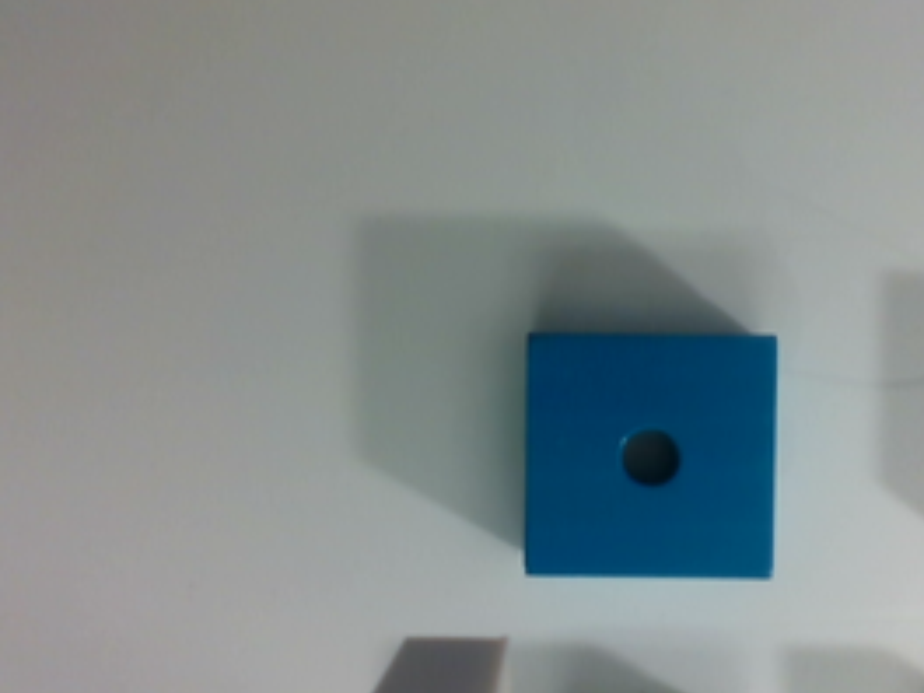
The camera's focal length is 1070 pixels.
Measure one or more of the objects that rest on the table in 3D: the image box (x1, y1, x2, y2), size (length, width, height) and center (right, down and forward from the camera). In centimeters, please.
- blue block: [525, 332, 777, 578], [6.9, 6.7, 3.0], [5.4, 3.1, 31.0] cm

